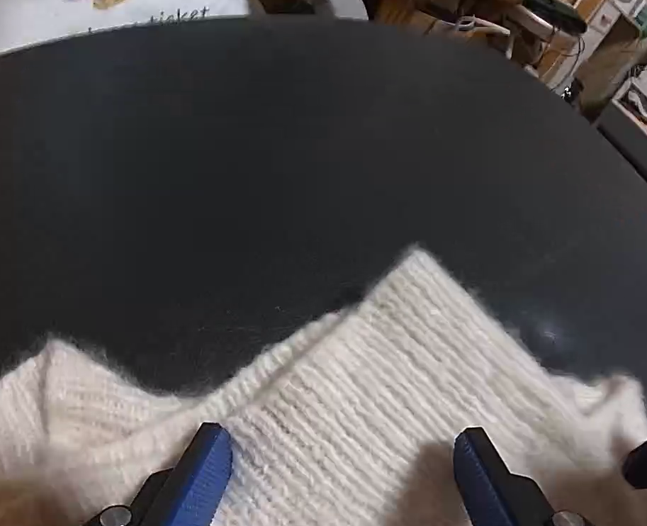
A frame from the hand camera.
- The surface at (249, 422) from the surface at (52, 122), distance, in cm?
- Somewhere around 20.2 cm.
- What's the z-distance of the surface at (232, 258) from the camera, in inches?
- Around 7.4 in.
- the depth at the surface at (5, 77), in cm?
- Maybe 22.5 cm.
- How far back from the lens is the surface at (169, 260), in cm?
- Estimated at 17.6 cm.
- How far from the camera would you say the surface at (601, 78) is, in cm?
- That's 209.5 cm.
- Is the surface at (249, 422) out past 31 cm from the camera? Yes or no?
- no
